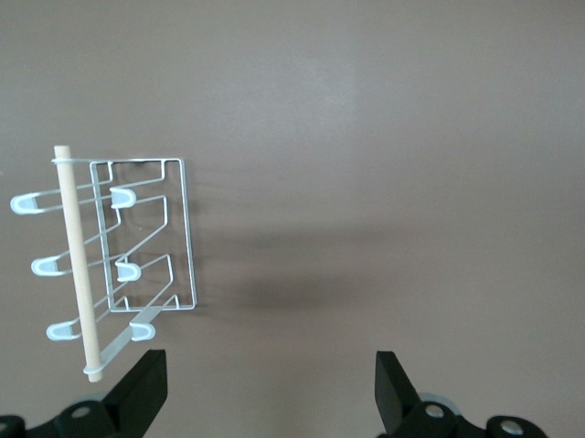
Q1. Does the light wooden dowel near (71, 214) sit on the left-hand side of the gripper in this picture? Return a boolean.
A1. true

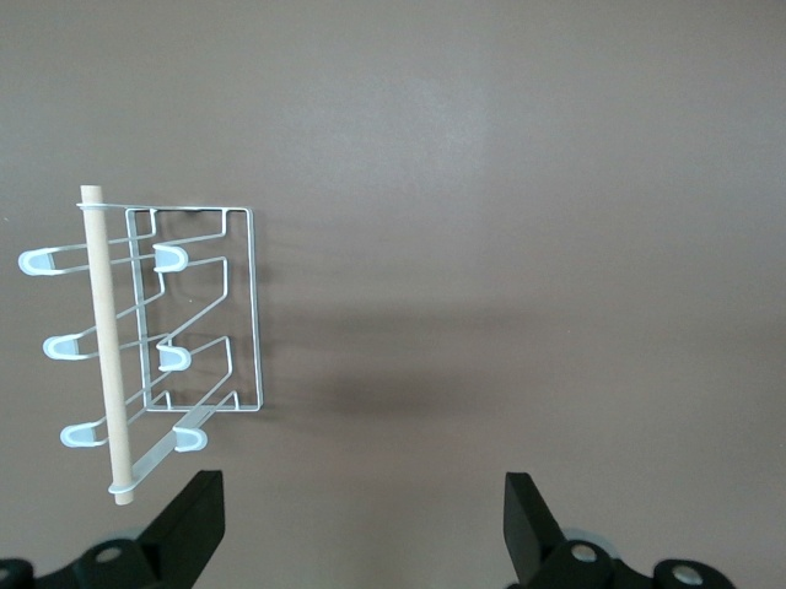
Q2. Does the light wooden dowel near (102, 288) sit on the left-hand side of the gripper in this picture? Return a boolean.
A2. true

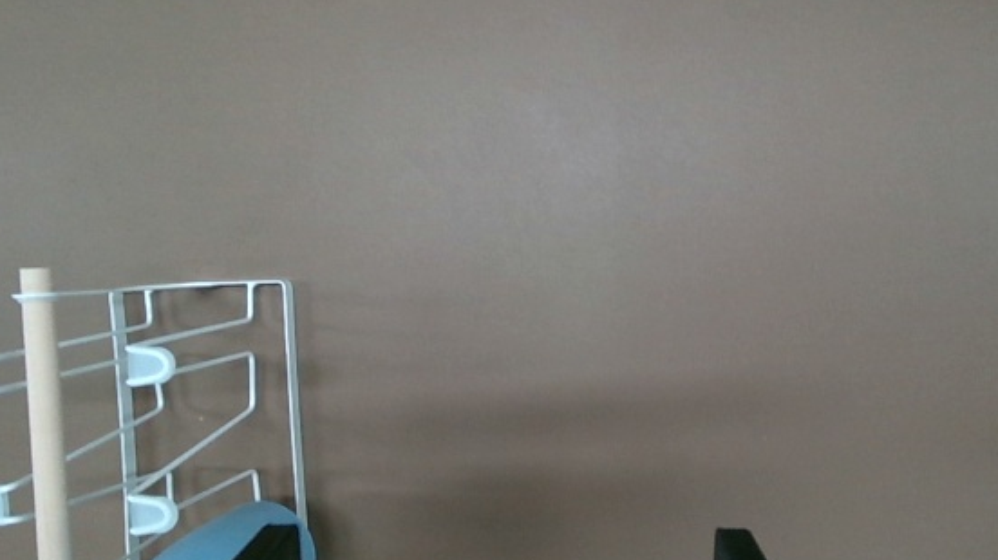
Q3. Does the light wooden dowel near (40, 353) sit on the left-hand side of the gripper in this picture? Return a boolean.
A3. true

